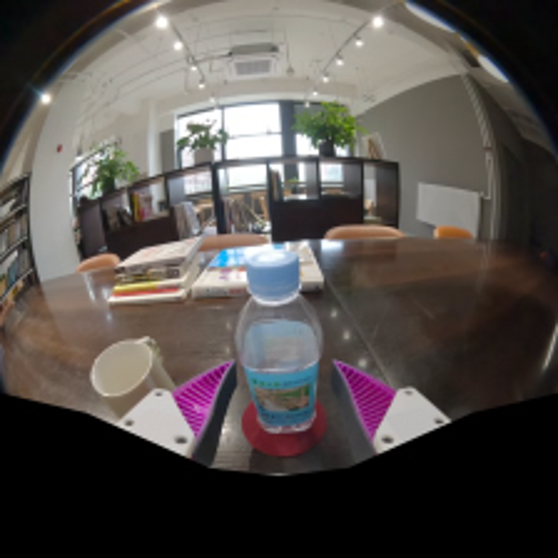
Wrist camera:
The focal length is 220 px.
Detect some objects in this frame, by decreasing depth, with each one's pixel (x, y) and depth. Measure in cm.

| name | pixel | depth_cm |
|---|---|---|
| dark wooden bookshelf | [317, 178] | 152.2 |
| green potted plant | [203, 140] | 144.7 |
| green potted plant | [330, 128] | 140.0 |
| orange chair | [442, 232] | 90.6 |
| orange chair | [349, 230] | 86.7 |
| orange chair | [212, 242] | 85.3 |
| book | [178, 252] | 51.5 |
| book | [225, 275] | 48.5 |
| white mug | [125, 372] | 17.1 |
| red round coaster | [272, 444] | 16.5 |
| clear plastic water bottle | [277, 337] | 12.4 |

